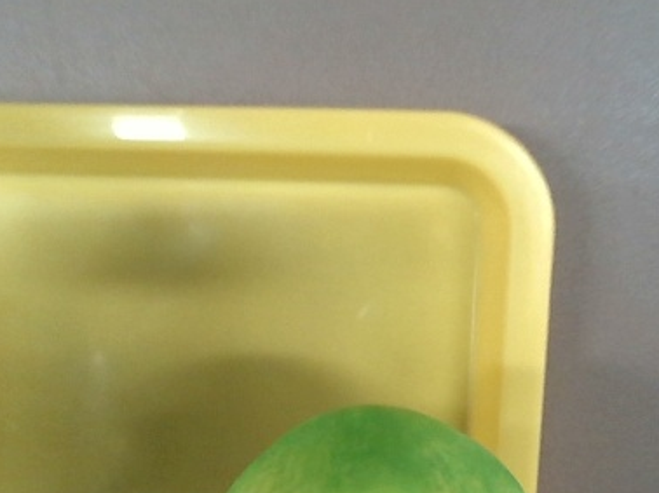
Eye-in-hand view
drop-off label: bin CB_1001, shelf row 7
**What depth would a depth sensor at the camera report for the surface at (295, 441)? In mm, please.**
about 154 mm

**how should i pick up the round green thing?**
gently, around its sides

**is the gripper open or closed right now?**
can't tell, it's not in view

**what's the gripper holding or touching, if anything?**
i can't tell, since no fingers or jaws show in this photo.

**What's the z-distance of the tray at (525, 229) from the camera? In mm, please.**
about 212 mm

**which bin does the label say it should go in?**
CB_1001

